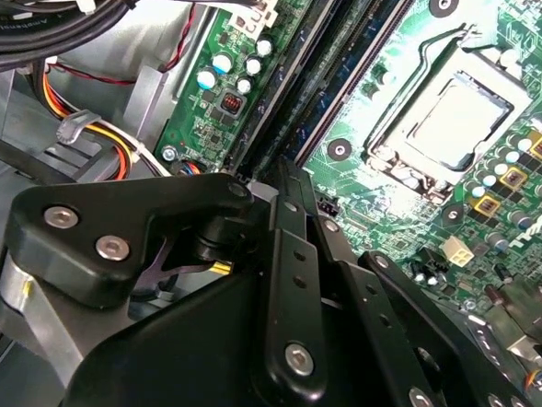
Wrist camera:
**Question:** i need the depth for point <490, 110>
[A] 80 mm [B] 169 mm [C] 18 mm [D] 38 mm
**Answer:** B

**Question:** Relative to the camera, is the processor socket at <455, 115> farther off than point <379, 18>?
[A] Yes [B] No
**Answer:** A

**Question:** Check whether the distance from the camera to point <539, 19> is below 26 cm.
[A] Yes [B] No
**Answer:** A

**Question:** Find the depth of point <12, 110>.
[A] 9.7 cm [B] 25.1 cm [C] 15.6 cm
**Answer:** C

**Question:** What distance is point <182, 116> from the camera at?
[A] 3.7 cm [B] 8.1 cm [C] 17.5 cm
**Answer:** C

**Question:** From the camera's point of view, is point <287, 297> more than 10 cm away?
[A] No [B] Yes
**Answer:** A

